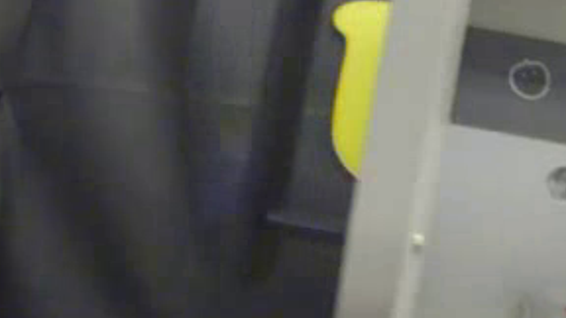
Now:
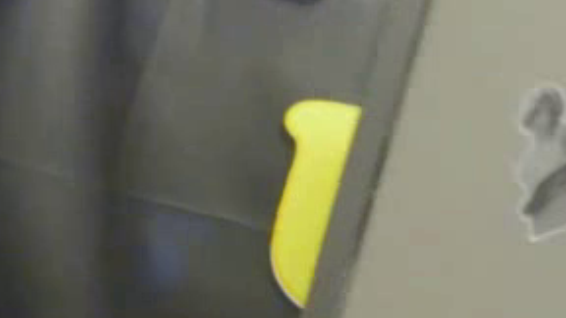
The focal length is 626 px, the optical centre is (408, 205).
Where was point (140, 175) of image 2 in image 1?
[208, 84]
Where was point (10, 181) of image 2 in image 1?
[87, 104]
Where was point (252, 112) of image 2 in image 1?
[303, 19]
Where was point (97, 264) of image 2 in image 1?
[175, 167]
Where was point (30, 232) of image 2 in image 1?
[110, 146]
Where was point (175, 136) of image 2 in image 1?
[237, 47]
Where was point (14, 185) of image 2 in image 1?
[91, 106]
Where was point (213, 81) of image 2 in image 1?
out of view
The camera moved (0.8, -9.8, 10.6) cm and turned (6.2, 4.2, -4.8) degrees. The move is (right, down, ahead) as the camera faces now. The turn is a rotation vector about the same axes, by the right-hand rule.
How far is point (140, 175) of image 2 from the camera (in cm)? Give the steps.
In image 1: (208, 84)
Lens distortion: too large to triangulate
Depth by eye ≈ 83.4 cm
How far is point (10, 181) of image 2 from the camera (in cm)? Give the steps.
In image 1: (87, 104)
Lens distortion: too large to triangulate
Depth by eye ≈ 80.1 cm
